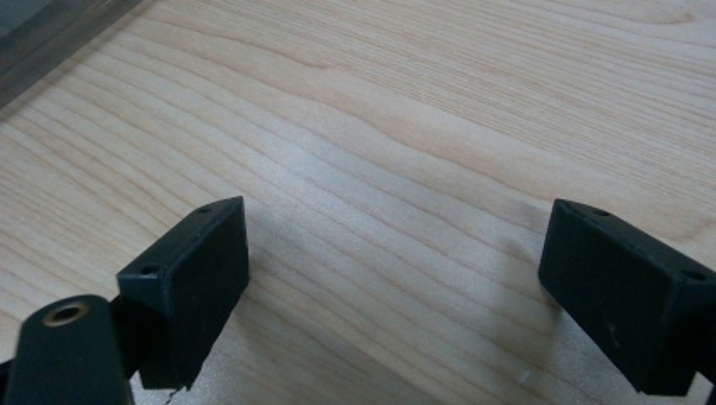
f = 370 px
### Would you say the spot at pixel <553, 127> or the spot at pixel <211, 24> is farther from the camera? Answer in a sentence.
Of the pair the spot at pixel <553, 127> and the spot at pixel <211, 24>, the one farther out is the spot at pixel <211, 24>.

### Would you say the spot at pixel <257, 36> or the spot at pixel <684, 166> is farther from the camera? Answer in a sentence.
Of the pair the spot at pixel <257, 36> and the spot at pixel <684, 166>, the one farther out is the spot at pixel <257, 36>.

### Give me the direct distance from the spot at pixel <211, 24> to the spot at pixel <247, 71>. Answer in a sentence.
The actual distance between the spot at pixel <211, 24> and the spot at pixel <247, 71> is close to 0.033 m.

